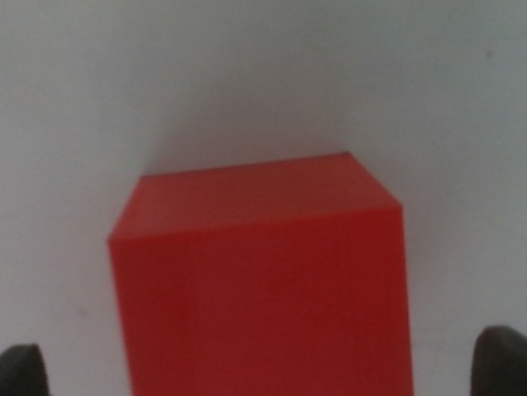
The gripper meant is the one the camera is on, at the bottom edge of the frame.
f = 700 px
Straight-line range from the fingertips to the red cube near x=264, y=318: 1.3 cm.
